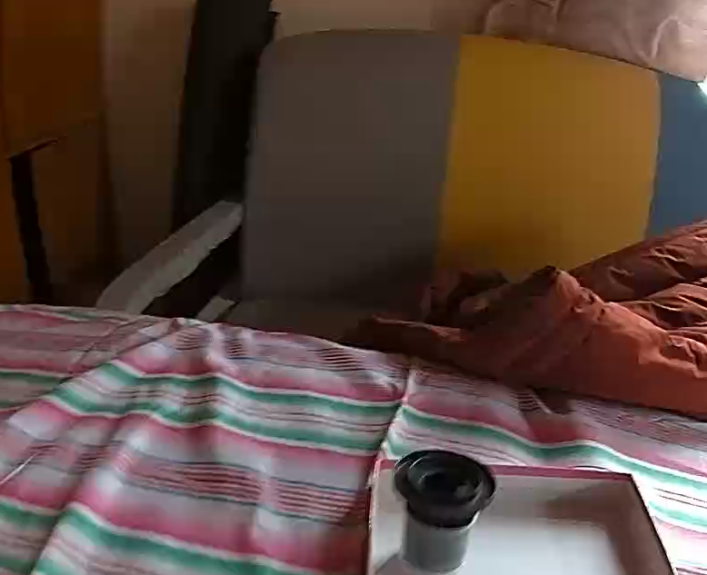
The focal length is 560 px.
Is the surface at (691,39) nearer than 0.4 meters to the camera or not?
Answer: No.
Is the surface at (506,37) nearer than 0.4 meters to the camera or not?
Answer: No.
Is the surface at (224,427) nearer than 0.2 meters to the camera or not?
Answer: No.
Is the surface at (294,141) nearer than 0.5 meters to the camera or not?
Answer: No.
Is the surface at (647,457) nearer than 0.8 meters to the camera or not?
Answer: Yes.
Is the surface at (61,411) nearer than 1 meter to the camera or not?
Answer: Yes.
